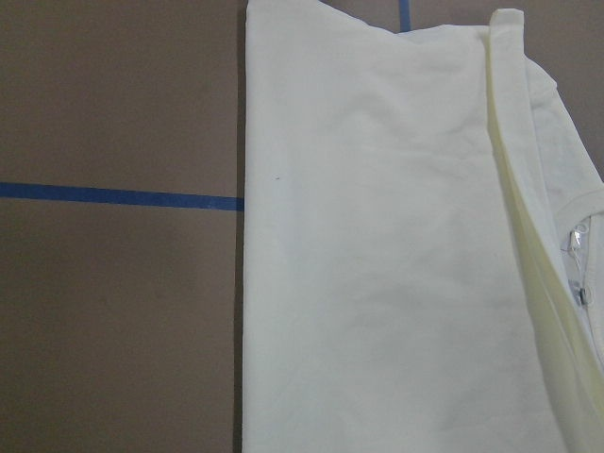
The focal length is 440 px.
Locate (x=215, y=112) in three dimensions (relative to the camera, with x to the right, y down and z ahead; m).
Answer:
(-0.065, -0.087, 0.329)

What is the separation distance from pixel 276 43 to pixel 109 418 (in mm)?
296

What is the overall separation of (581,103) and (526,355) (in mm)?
258

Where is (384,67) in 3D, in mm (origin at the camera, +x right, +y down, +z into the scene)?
(71, -139, 378)

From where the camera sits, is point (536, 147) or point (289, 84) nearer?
point (289, 84)

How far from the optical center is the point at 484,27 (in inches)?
16.36

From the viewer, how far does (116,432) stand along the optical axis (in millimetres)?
269

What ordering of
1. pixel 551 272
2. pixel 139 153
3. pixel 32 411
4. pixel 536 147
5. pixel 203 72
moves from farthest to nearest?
pixel 536 147 > pixel 551 272 > pixel 203 72 > pixel 139 153 > pixel 32 411

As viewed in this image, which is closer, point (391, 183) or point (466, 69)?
point (391, 183)

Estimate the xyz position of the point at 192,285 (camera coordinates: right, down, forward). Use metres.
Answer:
(-0.075, 0.038, 0.298)

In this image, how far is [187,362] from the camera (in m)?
0.287

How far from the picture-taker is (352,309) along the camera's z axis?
32.2cm

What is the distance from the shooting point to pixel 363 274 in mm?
330

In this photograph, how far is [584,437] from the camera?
1.139 ft

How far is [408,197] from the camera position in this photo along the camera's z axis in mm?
354

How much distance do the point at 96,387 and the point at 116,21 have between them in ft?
0.848

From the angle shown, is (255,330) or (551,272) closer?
(255,330)

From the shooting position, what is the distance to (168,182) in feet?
1.013

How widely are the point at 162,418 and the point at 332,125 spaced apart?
0.243 metres

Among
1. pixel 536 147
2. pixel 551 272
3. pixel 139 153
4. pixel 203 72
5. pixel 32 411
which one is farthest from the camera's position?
pixel 536 147

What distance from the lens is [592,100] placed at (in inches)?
17.12

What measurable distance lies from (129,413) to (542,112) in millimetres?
426

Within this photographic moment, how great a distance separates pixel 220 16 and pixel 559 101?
0.324 m
